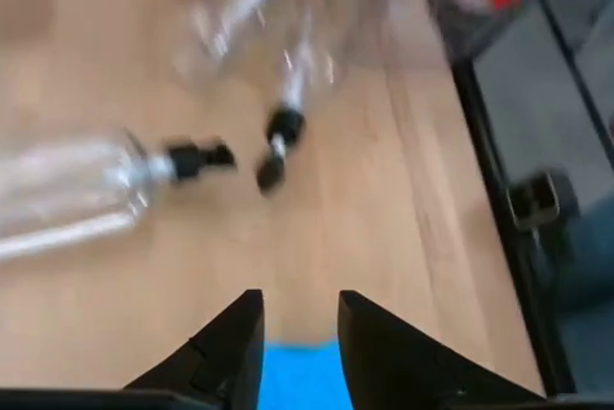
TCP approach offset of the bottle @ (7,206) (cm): 19
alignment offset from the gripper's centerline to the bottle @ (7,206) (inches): left by 7 / down by 1
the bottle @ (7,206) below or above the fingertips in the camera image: above
